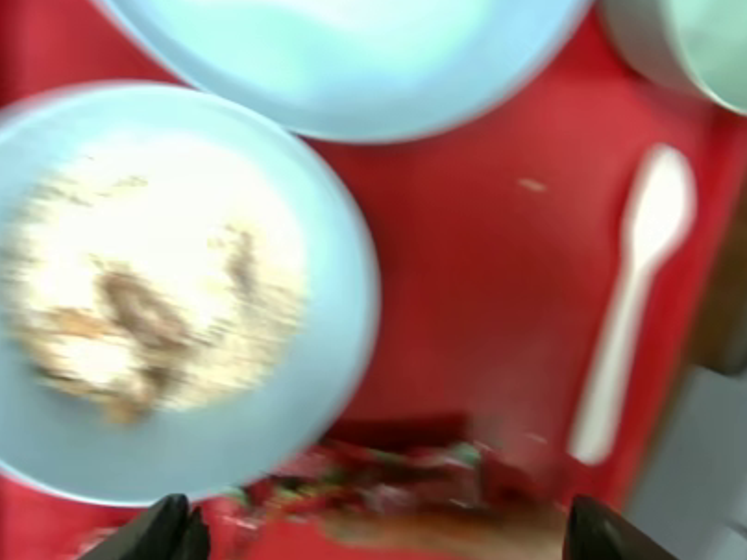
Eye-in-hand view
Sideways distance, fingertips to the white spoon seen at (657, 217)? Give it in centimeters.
12.3 cm right
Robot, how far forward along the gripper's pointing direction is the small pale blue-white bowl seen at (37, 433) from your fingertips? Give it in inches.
roughly 2.8 in
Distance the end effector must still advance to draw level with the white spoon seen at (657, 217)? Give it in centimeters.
roughly 19.1 cm
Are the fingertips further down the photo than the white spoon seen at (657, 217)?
yes
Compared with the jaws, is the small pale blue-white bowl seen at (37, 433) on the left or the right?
left
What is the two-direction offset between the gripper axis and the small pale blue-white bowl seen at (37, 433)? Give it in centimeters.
10.1 cm left, then 3.6 cm down
